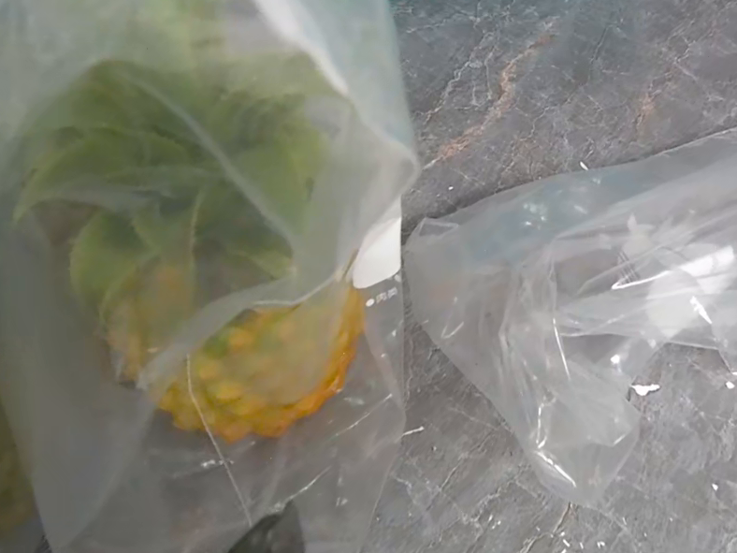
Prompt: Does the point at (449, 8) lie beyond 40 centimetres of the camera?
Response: yes

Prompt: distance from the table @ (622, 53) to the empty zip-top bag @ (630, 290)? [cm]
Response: 20.8

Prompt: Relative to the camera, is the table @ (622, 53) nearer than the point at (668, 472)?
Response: no

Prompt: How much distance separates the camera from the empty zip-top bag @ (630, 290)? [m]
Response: 0.373

